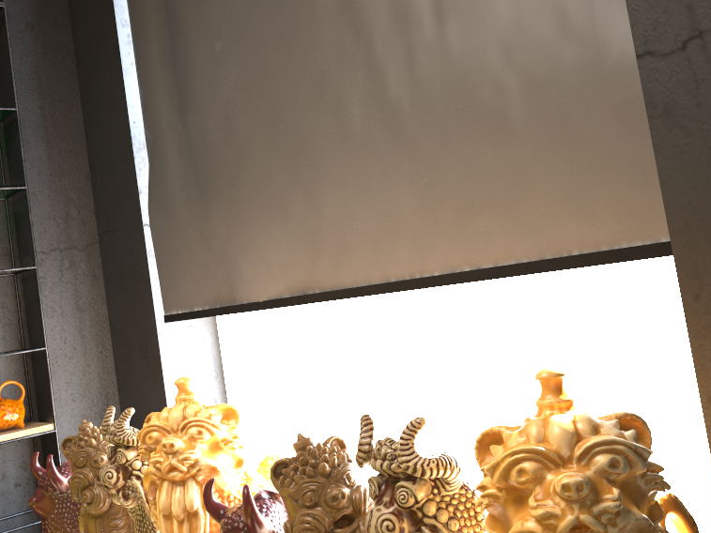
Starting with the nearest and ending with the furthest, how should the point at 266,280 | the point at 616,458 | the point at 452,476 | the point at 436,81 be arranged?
the point at 616,458, the point at 452,476, the point at 436,81, the point at 266,280

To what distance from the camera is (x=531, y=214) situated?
1.94m

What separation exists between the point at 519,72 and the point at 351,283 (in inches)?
32.5

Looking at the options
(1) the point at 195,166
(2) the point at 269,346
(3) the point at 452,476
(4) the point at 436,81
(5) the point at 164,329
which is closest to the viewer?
(3) the point at 452,476

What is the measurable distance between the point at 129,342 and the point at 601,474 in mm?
2752

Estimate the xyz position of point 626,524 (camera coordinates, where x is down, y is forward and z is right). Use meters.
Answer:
(0.33, 1.10, 0.35)

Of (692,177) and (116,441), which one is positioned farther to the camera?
(116,441)

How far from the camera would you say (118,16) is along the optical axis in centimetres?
339

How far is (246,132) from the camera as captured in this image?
2.73 metres

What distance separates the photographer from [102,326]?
366 centimetres

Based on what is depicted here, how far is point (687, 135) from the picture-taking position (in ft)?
4.66

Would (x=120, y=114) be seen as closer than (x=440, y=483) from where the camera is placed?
No

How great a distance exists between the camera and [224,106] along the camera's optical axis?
281cm

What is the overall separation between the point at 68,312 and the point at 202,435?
1.88m

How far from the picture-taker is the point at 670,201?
4.78 feet

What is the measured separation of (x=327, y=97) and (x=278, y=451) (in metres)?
2.28

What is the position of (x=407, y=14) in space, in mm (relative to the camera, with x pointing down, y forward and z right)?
(-667, 2167, 137)

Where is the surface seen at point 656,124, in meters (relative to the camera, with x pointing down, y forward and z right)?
(-0.25, 1.46, 0.53)

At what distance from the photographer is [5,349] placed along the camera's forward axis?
11.6 feet

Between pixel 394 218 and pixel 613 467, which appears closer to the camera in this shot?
pixel 613 467

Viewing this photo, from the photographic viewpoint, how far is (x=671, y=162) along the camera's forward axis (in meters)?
1.45

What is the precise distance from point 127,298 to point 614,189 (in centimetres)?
234

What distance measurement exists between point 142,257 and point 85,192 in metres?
0.53
